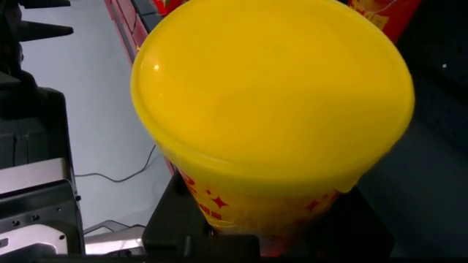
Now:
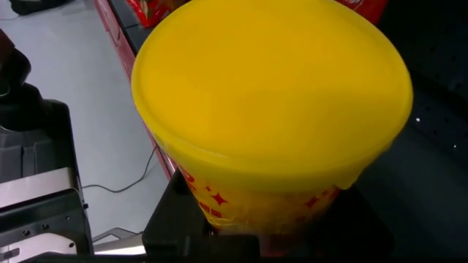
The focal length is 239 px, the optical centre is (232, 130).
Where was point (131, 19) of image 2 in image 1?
[147, 6]
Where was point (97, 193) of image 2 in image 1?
[98, 182]
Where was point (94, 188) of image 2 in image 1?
[95, 176]
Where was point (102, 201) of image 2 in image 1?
[103, 190]
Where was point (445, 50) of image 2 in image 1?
out of view
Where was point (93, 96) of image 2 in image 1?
[97, 85]
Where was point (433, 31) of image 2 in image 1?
[460, 32]
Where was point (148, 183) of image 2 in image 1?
[149, 175]
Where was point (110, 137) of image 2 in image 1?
[112, 127]
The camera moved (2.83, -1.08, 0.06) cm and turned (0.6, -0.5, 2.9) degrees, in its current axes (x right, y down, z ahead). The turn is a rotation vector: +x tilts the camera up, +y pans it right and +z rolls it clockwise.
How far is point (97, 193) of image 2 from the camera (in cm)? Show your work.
Match in image 1: (98, 182)
Lens distortion: small
Without the rotation = (98, 182) rotated by (-0.6, 0.5, -2.9) degrees = (103, 191)
Parallax in x = 103 - 97 = 6 px, too small to triangulate
Estimated depth ≈ 114.1 cm
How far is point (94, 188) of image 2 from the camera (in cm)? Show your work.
Match in image 1: (95, 176)
Lens distortion: small
Without the rotation = (95, 176) rotated by (-0.6, 0.5, -2.9) degrees = (100, 185)
Parallax in x = 100 - 94 = 6 px, too small to triangulate
Estimated depth ≈ 115.7 cm
